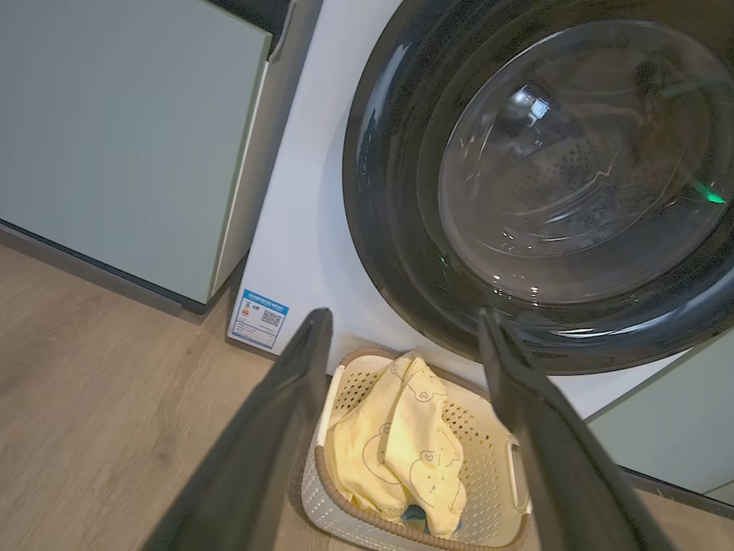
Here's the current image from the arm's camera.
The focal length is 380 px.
Question: Depth check: is point (255, 275) in front of point (560, 191) from the camera's point of view? Return a boolean.
Answer: false

Question: Compute the depth of point (682, 478) in camera coordinates.
Answer: 27.1 inches

Question: Next, the distance between point (350, 461) and point (682, 478).
Answer: 28.1 inches

Question: Identify whichever of point (125, 445) and point (359, 192) lies farther from the camera.
Answer: point (125, 445)

